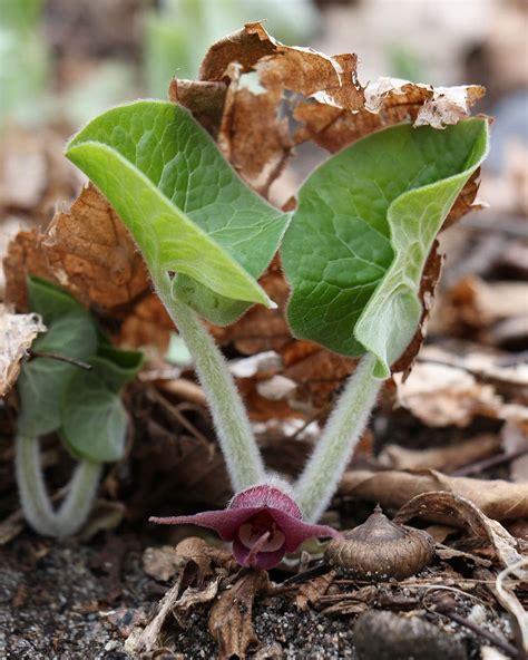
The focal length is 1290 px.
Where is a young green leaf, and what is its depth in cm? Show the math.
Pixel: (374, 236)
Edge pixels: (319, 341), (430, 129)
Size in pixels = √((430 − 319)² + (341 − 129)²) = 239 px
True size ≈ 4.5 cm
Distance = focal length × true size ÷ size in pixels = 1290 × 4.5 ÷ 239 = 24.3 cm
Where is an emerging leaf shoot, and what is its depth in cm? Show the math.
Pixel: (182, 205)
Edge pixels: (106, 114), (264, 303)
Size in pixels = √((264 − 106)² + (303 − 114)²) = 246 px
True size ≈ 4.4 cm
Distance = focal length × true size ÷ size in pixels = 1290 × 4.4 ÷ 246 = 23.1 cm
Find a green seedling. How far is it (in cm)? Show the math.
Pixel: (321, 262)
Edge pixels: (181, 108), (321, 533)
Size in pixels = √((321 − 181)² + (533 − 108)²) = 447 px
True size ≈ 8.2 cm
Distance = focal length × true size ÷ size in pixels = 1290 × 8.2 ÷ 447 = 23.7 cm
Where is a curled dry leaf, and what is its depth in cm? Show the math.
Pixel: (320, 116)
Edge pixels: (256, 22), (397, 370)
Size in pixels = √((397 − 256)² + (370 − 22)²) = 375 px
True size ≈ 7.3 cm
Distance = focal length × true size ÷ size in pixels = 1290 × 7.3 ÷ 375 = 25.1 cm
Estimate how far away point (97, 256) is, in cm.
26.0
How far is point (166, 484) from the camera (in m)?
0.283
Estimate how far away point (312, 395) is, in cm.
27.7
